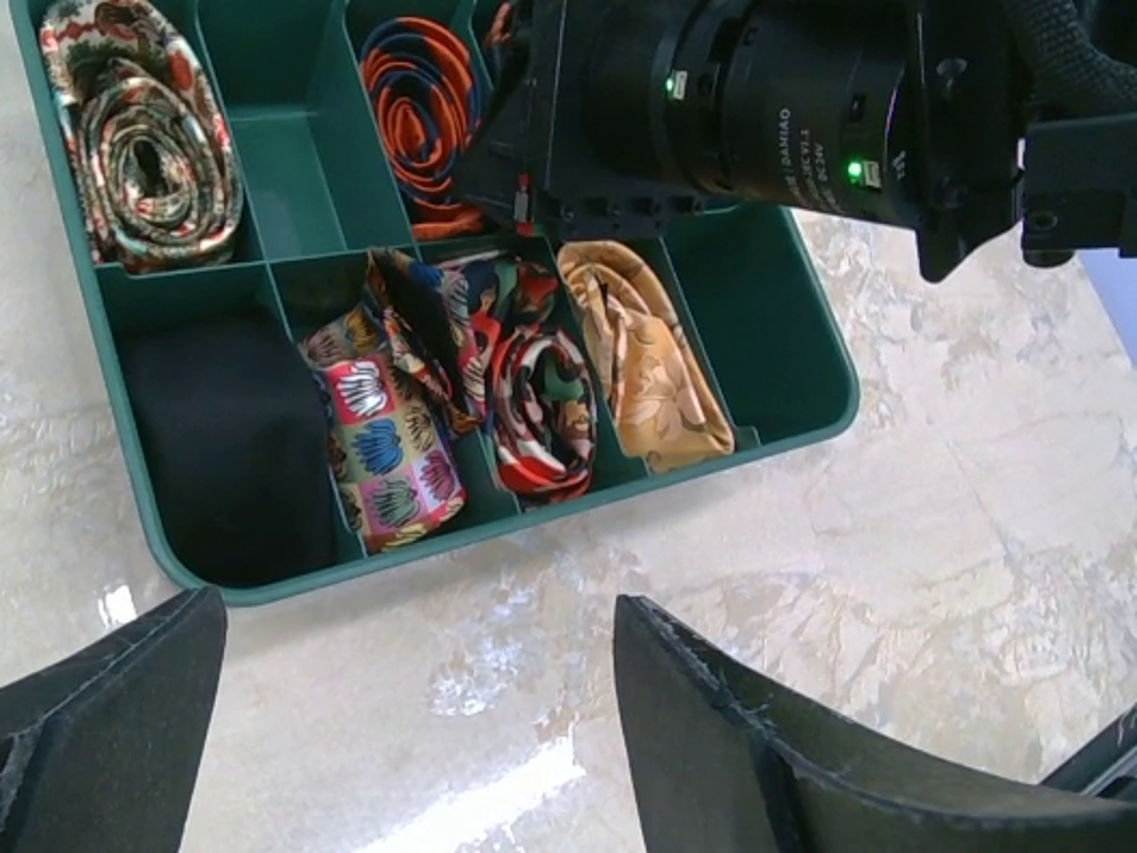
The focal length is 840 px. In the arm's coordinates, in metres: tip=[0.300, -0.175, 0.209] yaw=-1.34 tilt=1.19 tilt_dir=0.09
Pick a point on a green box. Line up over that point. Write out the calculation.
Green box: at (272, 22)
Where the gripper would land: (257, 686)
Offset right in the picture ≈ -0.024 m
Offset up in the picture ≈ 0.258 m
Picture right, in the arm's axes = (cos(yaw), sin(yaw)) = (cos(-1.34), sin(-1.34)) = (0.229, -0.973)
Picture up, in the arm's axes = (-sin(yaw), cos(yaw)) = (0.973, 0.229)
Move = offset right × picture right + offset up × picture up = -0.024 × (0.229, -0.973) + 0.258 × (0.973, 0.229) = (0.246, 0.082) m
Goal = tip + move = (0.300, -0.175) + (0.246, 0.082) = (0.546, -0.093) m
Length of the move = √(0.246² + 0.082²) = 0.259 m
Lined up already (within 0.02 m)? 0.259 ≥ 0.02, so no
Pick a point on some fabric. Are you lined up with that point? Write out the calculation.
Fabric: at (670, 421)
Where the gripper would land: (257, 686)
Offset right in the picture ≈ 0.154 m
Offset up in the picture ≈ 0.109 m
Picture right, in the arm's axes = (cos(yaw), sin(yaw)) = (cos(-1.34), sin(-1.34)) = (0.229, -0.973)
Picture up, in the arm's axes = (-sin(yaw), cos(yaw)) = (0.973, 0.229)
Move = offset right × picture right + offset up × picture up = 0.154 × (0.229, -0.973) + 0.109 × (0.973, 0.229) = (0.141, -0.125) m
Goal = tip + move = (0.300, -0.175) + (0.141, -0.125) = (0.441, -0.300) m
Length of the move = √(0.141² + (-0.125)²) = 0.188 m
Lined up (within 0.02 m)? 0.188 ≥ 0.02, so no
